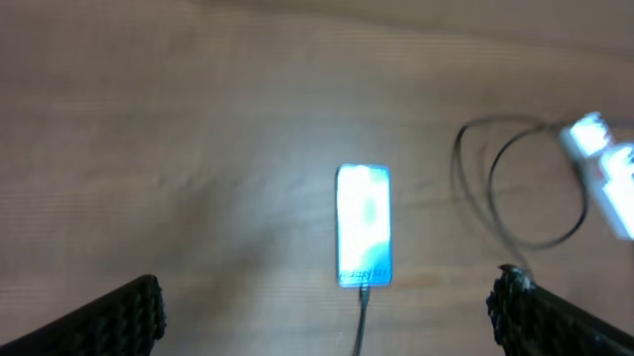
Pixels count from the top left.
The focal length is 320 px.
Roughly how far is the spot at pixel column 487, row 144 from the spot at pixel column 162, row 191 in the actual scene in m?
0.478 m.
Roughly how far is the spot at pixel column 602, row 162 from the spot at pixel column 437, row 85 in the actual scene in m?
0.272 m.
Roughly how far is the spot at pixel column 231, row 60 from the spot at pixel column 110, row 156 in the actual scene in m?
0.199 m.
The spot at pixel column 231, row 60 — depth in m?
0.444 m.
